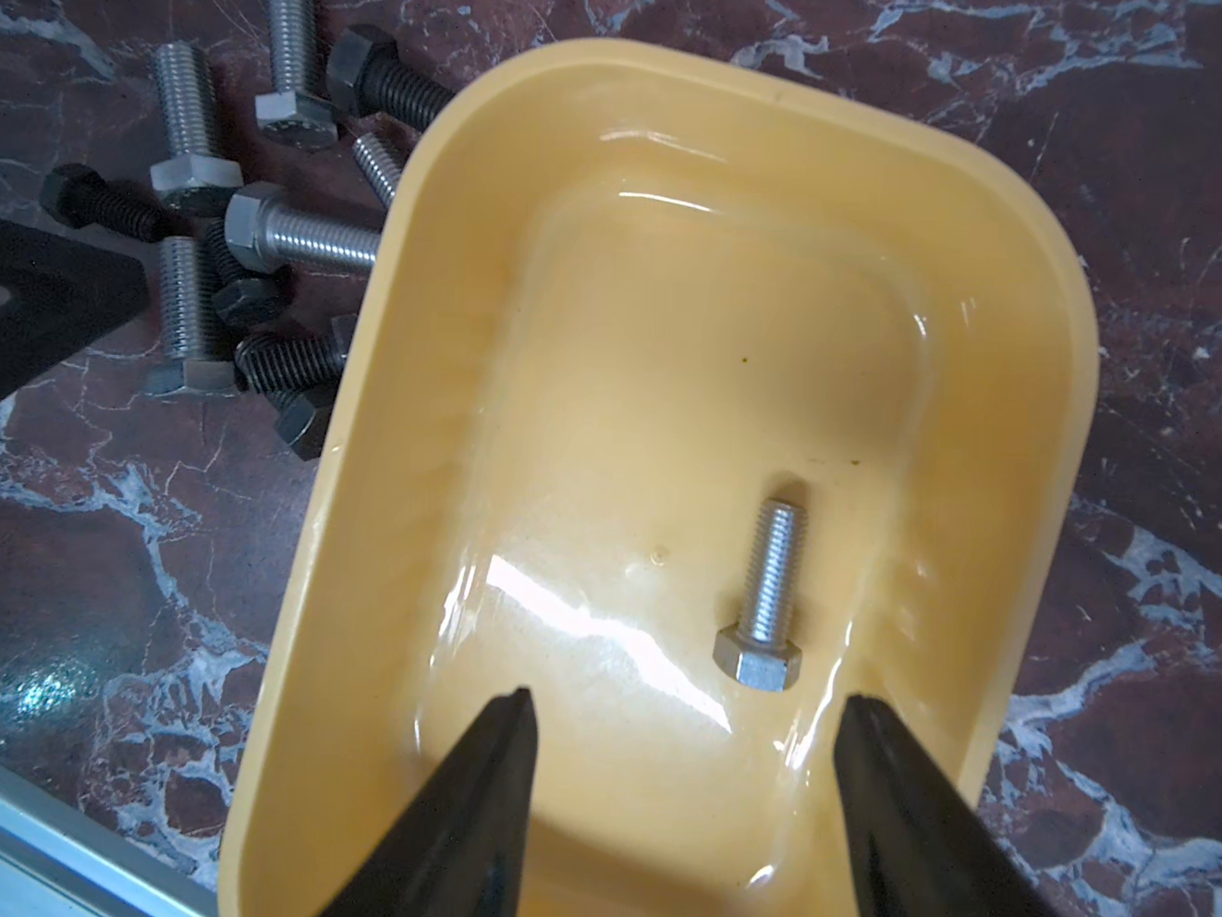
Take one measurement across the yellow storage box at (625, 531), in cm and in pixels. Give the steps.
True size ≈ 16.4 cm
Endpoints: (325, 451), (1026, 639)
Size in the image = sqrt((1026 - 325)^2 + (639 - 451)^2) = 726 px
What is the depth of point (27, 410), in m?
0.223
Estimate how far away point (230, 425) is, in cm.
21.8
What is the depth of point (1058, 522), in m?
0.137
